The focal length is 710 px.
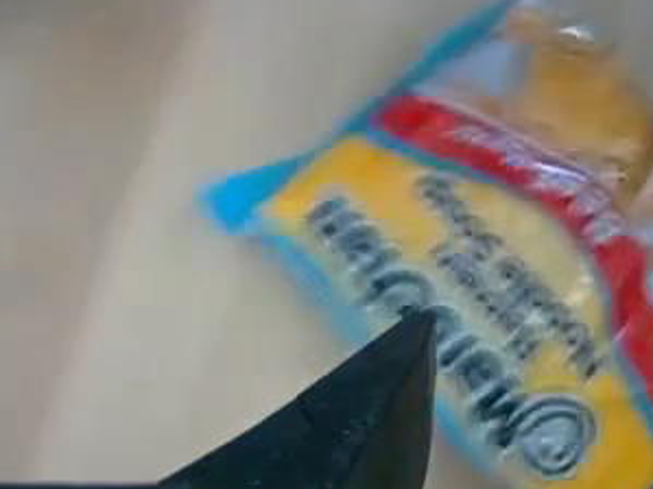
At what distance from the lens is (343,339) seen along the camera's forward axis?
207mm

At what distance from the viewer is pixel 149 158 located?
0.233 metres

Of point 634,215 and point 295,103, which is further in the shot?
point 295,103

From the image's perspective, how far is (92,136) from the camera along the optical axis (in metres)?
0.238

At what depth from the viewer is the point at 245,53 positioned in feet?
0.784

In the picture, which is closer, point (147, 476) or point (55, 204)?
point (147, 476)

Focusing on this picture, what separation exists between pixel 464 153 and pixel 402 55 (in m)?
0.055

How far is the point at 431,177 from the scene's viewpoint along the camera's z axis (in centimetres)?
19.3

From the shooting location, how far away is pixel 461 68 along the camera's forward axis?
0.667ft

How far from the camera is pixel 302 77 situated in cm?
23.3

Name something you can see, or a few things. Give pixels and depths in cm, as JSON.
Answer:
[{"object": "yellow packet", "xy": [538, 287], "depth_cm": 17.8}]

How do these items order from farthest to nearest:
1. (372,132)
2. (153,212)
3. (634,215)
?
1. (153,212)
2. (372,132)
3. (634,215)

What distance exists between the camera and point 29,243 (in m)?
0.230

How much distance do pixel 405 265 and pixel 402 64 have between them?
0.077 m

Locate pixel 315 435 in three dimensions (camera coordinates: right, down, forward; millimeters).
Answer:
(-1, 18, 69)

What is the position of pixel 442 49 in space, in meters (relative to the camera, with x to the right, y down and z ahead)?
(0.036, -0.061, 0.218)

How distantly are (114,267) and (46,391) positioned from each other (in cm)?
3.8

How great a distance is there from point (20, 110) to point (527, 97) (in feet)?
0.520
